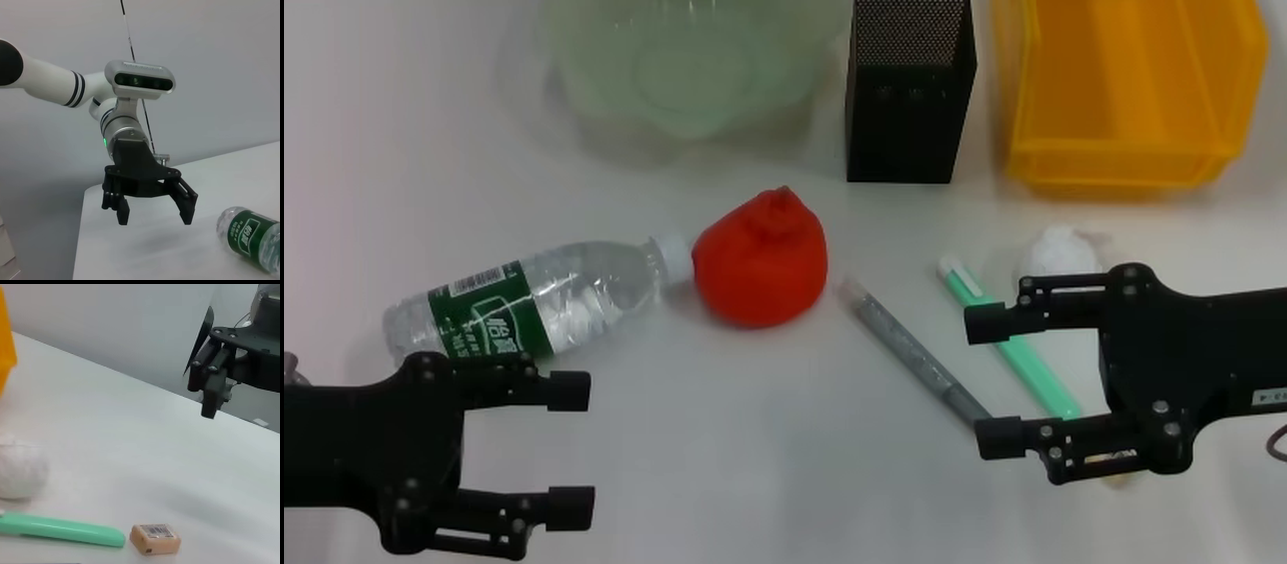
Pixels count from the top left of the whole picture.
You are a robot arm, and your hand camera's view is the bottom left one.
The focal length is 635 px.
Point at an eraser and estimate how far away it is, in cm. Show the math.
Location: (154, 537)
Opposite edges: (130, 539), (180, 539)
Span in the image = 180 - 130 = 50 px
Real span ~ 3.8 cm
Depth = focal length * real span / span in the image = 635 * 3.8 / 50 = 48.3 cm
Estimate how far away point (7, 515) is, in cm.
43.1
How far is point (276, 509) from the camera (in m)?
0.618
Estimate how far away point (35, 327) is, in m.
0.899
